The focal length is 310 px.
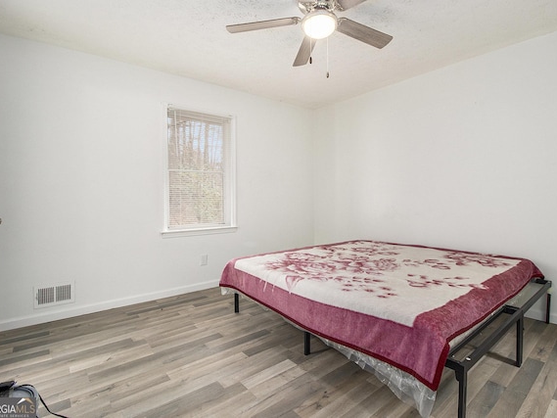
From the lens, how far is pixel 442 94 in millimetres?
3277

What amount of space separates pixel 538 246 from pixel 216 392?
2872mm

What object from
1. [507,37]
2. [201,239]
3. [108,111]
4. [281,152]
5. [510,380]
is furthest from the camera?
[281,152]

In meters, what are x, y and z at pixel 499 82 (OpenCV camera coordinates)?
(2.08, -1.19, 2.86)

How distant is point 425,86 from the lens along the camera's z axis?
135 inches

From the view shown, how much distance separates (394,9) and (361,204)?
2.40 metres

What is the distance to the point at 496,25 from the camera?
7.99 ft

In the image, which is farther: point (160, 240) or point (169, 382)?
point (160, 240)

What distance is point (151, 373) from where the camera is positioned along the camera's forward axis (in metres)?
1.98

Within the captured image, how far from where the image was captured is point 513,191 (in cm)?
279

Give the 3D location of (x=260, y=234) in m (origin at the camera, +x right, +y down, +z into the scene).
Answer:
(-0.24, 0.35, 4.25)

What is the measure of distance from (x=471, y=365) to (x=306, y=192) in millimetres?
3579

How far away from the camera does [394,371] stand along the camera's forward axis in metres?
1.53

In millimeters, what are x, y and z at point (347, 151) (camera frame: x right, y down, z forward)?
(967, -814, 4347)

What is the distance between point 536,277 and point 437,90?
81.5 inches

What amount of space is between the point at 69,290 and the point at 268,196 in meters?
2.44

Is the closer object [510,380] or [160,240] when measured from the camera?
[510,380]

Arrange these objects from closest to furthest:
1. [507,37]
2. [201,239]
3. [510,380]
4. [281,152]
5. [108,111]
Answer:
[510,380]
[507,37]
[108,111]
[201,239]
[281,152]

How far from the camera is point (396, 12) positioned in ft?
7.47

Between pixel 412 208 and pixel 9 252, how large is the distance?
13.0 ft

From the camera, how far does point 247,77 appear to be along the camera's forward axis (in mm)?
3553

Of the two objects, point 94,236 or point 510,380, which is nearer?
point 510,380

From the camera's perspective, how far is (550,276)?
2.60m
